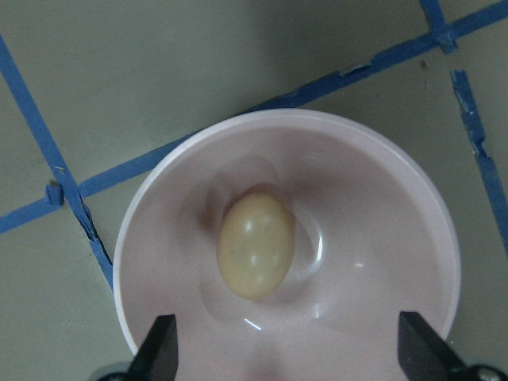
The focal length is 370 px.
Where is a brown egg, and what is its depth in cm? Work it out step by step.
Position in the image: (255, 246)
Edge pixels: (248, 298), (264, 193)
Size in pixels = sqrt((264 - 248)^2 + (298 - 193)^2) = 106 px
Actual size ≈ 5.8 cm
Distance = focal length * actual size / size in pixels = 370 * 5.8 / 106 = 20.2 cm
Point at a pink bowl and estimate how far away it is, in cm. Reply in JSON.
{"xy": [381, 206], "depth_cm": 19.9}
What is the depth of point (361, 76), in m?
0.21
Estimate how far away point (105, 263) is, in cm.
23.0
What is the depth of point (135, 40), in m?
0.21
